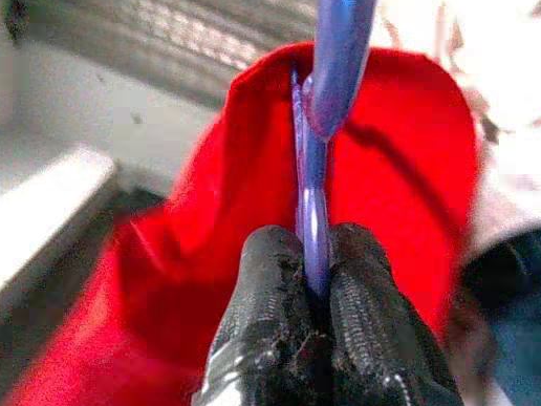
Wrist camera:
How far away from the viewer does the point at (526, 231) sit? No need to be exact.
The point at (526, 231) sits about 203 mm away.
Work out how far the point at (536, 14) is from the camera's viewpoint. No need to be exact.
It's 214 mm away.
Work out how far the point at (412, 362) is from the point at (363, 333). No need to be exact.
roughly 8 mm
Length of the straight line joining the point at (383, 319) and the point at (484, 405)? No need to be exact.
They're about 214 mm apart.
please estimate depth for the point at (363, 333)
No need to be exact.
Close to 61 mm.
